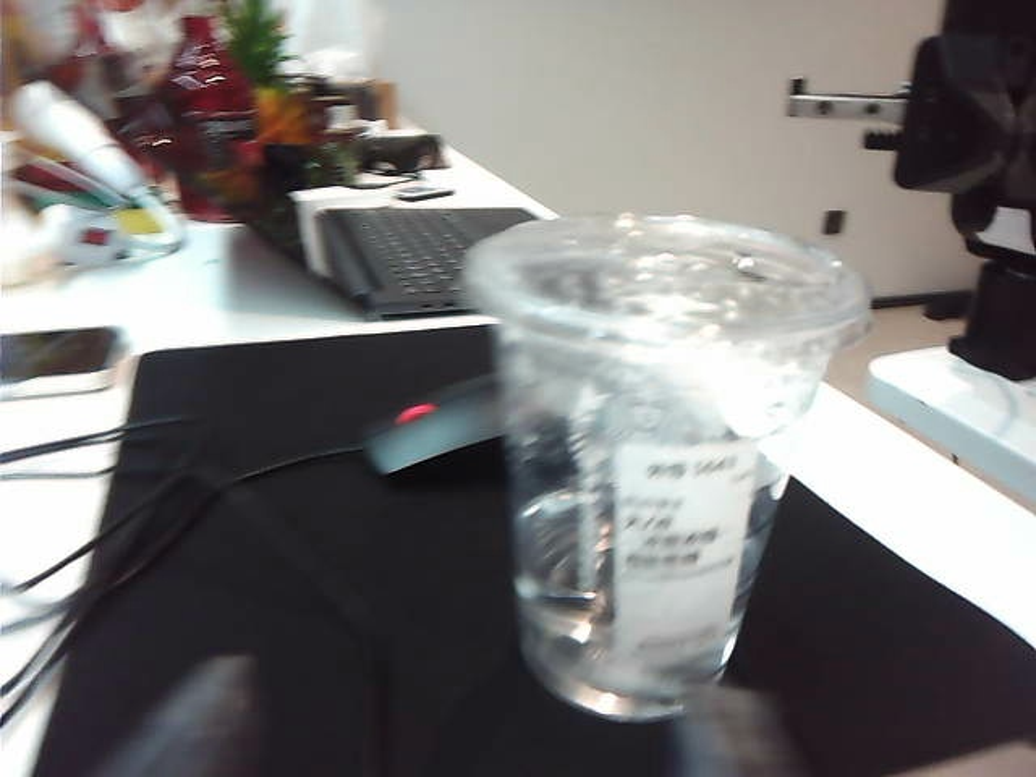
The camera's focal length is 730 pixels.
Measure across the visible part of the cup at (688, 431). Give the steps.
Actual span ≈ 12.8 cm
Edges: (656, 218), (724, 666)
Apparent span = √((724 − 656)² + (666 − 218)²) = 453 px
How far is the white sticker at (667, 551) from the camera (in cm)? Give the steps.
Actual span ≈ 3.1 cm
Edges: (615, 551), (740, 553)
Apparent span = √((740 − 615)² + (553 − 551)²) = 125 px
Distance = focal length × actual span / apparent span = 730 × 3.1 / 125 = 18.1 cm
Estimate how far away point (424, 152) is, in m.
1.074
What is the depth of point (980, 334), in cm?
45.6
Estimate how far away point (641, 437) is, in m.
0.157
